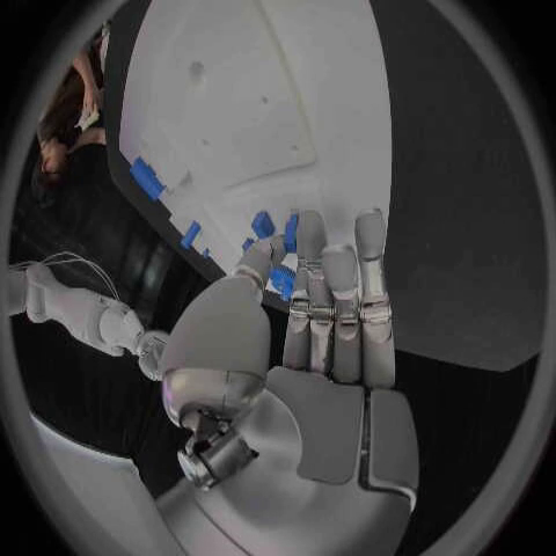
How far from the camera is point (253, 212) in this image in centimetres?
16.1

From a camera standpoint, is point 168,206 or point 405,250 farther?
point 168,206

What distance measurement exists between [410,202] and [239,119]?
129mm

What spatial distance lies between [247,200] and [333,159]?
0.09 m

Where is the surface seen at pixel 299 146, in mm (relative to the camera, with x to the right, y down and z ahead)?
(12, -65, 84)

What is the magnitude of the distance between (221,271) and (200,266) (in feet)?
0.52

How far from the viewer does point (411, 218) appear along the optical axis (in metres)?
0.10

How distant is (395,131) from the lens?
0.206ft

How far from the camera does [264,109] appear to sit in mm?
73

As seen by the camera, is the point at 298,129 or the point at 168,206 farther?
the point at 168,206

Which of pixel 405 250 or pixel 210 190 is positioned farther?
pixel 210 190

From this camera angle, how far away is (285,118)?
0.242 ft

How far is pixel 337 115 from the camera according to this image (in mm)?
66

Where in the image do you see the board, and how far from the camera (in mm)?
[268, 104], 70 mm

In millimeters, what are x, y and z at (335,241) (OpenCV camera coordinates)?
(50, -27, 139)

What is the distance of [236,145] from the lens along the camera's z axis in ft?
0.33

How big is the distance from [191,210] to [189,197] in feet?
0.07

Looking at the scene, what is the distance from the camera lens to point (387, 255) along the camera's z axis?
0.14 metres
